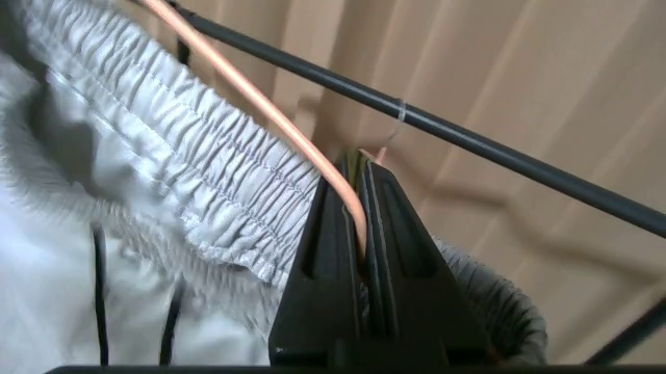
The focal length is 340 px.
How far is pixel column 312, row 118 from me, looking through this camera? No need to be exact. around 0.65 m
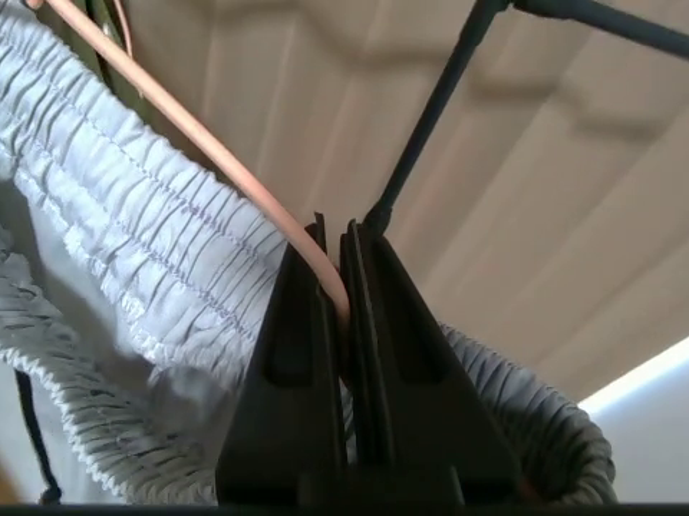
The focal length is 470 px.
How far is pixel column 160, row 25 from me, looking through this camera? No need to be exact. around 0.61 m
